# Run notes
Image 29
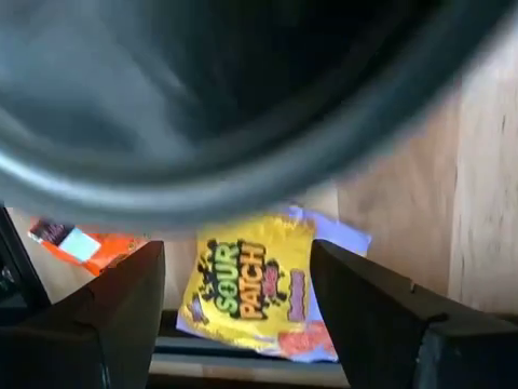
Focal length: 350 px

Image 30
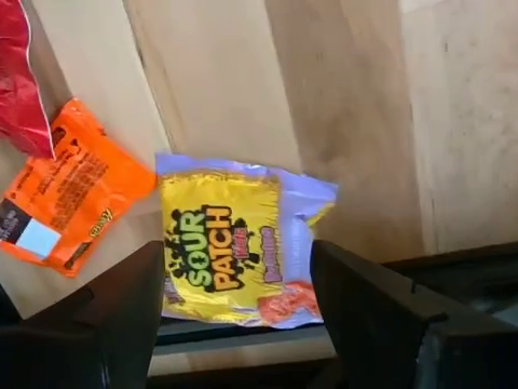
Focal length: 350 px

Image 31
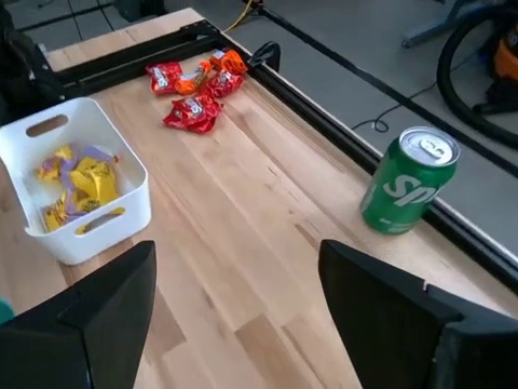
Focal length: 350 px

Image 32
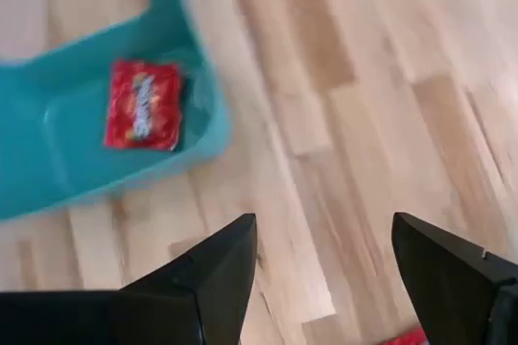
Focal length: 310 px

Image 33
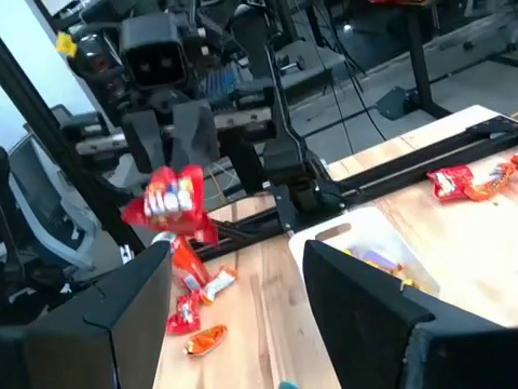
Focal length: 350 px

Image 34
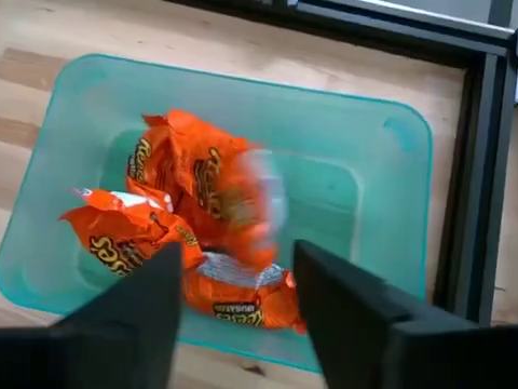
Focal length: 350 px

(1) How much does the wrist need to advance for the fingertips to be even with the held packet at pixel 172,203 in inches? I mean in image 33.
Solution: Around 4.9 inches.
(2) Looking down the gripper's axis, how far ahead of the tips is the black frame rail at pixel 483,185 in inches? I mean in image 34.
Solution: Around 4.1 inches.
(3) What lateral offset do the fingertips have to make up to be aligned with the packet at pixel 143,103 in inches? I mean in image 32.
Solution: Left by 6.2 inches.
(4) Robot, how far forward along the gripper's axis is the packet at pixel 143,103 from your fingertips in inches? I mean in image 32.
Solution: Around 7.9 inches.
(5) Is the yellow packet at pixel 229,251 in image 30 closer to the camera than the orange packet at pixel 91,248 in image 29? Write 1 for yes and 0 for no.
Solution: 1
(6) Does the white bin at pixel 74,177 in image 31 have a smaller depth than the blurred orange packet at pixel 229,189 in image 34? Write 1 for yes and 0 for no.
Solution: 0
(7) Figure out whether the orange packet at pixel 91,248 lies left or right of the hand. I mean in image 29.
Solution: Left.
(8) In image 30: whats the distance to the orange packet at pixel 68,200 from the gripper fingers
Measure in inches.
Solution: Around 3.6 inches.
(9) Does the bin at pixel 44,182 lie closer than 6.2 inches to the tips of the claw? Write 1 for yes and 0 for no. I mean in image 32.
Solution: 0
